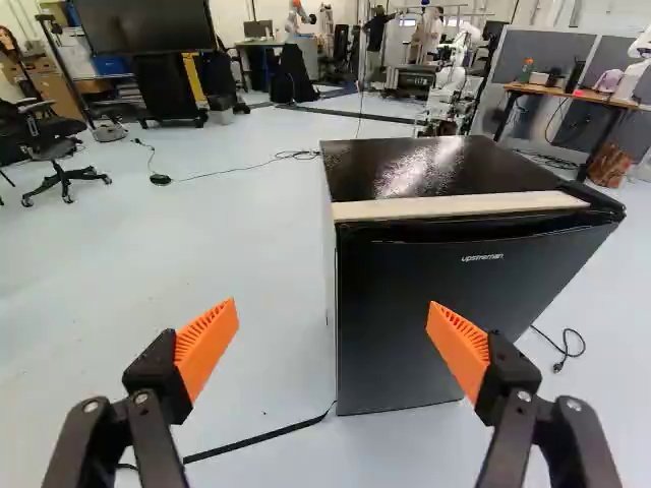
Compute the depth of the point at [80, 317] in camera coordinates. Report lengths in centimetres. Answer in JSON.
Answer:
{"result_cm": 113}
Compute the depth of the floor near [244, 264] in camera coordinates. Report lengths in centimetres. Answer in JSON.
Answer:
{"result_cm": 142}
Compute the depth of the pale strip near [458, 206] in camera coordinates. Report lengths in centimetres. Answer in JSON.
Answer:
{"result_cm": 39}
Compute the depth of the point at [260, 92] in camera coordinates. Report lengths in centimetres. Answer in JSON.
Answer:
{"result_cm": 583}
